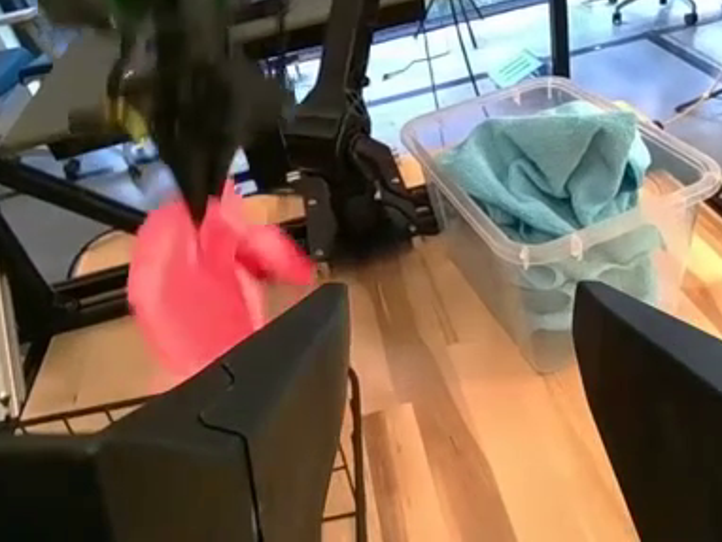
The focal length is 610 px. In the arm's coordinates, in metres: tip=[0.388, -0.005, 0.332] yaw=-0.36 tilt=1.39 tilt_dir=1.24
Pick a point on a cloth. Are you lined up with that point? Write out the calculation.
Cloth: pixel (549, 167)
Spot straight below the gripper: below the picture
Error right in the picture ≈ 0.067 m
Error up in the picture ≈ 0.345 m
Picture right, in the arm's axes = (cos(yaw), sin(yaw)) = (cos(-0.36), sin(-0.36)) = (0.936, -0.352)
Picture up, in the arm's axes = (-sin(yaw), cos(yaw)) = (0.352, 0.936)
Move = error right × picture right + error up × picture up = 0.067 × (0.936, -0.352) + 0.345 × (0.352, 0.936) = (0.184, 0.299) m
Target = tip + move = (0.388, -0.005) + (0.184, 0.299) = (0.572, 0.294) m
Length of the move = √(0.184² + 0.299²) = 0.351 m
Lined up (within 0.02 m)? 0.351 ≥ 0.02, so no
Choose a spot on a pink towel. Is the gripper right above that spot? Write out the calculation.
Pink towel: pixel (201, 271)
Spot straight below the gripper: below the picture
Error right in the picture ≈ -0.223 m
Error up in the picture ≈ 0.315 m
Picture right, in the arm's axes = (cos(yaw), sin(yaw)) = (cos(-0.36), sin(-0.36)) = (0.936, -0.352)
Picture up, in the arm's axes = (-sin(yaw), cos(yaw)) = (0.352, 0.936)
Move = error right × picture right + error up × picture up = -0.223 × (0.936, -0.352) + 0.315 × (0.352, 0.936) = (-0.098, 0.373) m
Target = tip + move = (0.388, -0.005) + (-0.098, 0.373) = (0.290, 0.368) m
Length of the move = √((-0.098)² + 0.373²) = 0.386 m
Lined up (within 0.02 m)? 0.386 ≥ 0.02, so no
